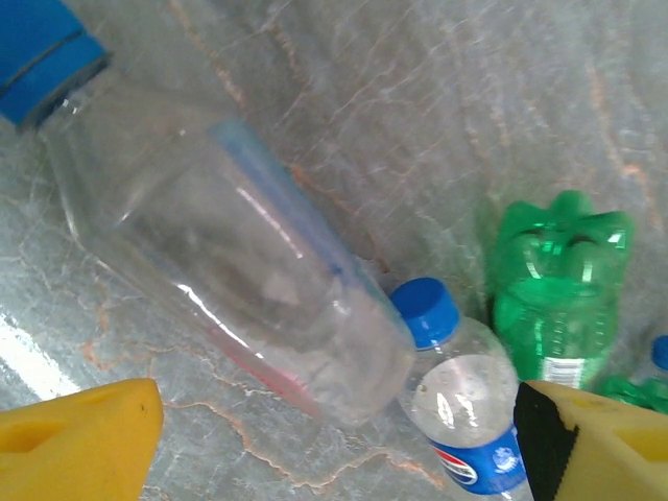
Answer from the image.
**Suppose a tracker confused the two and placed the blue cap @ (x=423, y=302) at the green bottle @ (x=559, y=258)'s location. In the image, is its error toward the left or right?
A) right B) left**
A) right

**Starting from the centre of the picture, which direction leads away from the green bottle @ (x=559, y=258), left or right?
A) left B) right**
A) left

